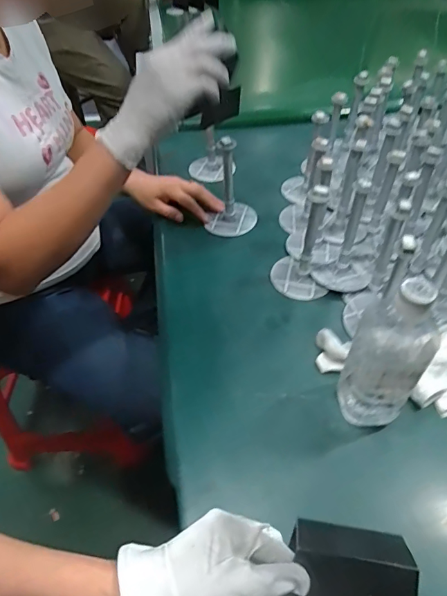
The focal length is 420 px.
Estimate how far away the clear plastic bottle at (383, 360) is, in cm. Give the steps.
Opposite edges: (430, 282), (349, 423)
True span: about 16.6 cm
Span in the image = sqrt((430 - 349)^2 + (423 - 282)^2) = 163 px
Depth = focal length * true span / span in the image = 420 * 16.6 / 163 = 42.8 cm
